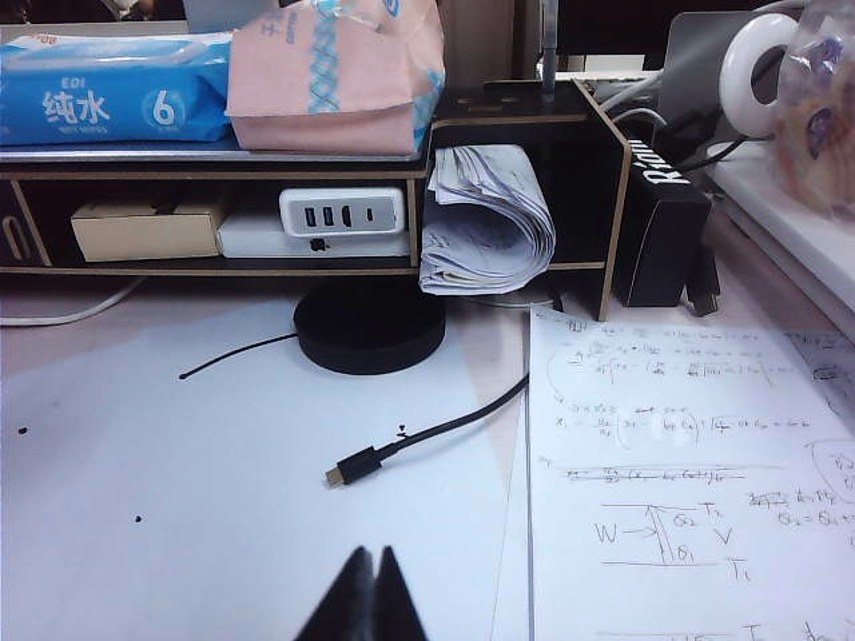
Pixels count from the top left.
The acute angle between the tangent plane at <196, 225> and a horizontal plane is 87°.
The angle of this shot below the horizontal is 32°.
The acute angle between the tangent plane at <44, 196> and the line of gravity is 2°.
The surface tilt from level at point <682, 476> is 0°.
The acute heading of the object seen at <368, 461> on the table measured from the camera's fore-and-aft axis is 74°.
